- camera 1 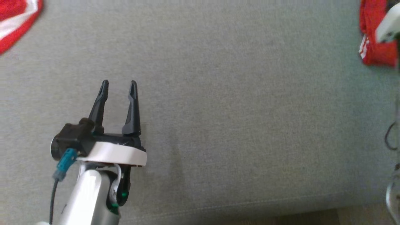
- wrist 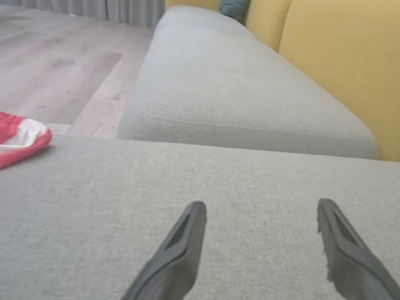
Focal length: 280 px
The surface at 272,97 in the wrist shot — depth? Approximately 62.7 centimetres
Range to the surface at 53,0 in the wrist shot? Approximately 342.6 centimetres
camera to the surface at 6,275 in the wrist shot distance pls Approximately 18.4 centimetres
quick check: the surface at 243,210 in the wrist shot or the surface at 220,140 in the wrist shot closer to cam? The surface at 243,210 in the wrist shot
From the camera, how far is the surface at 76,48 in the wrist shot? Approximately 221.1 centimetres
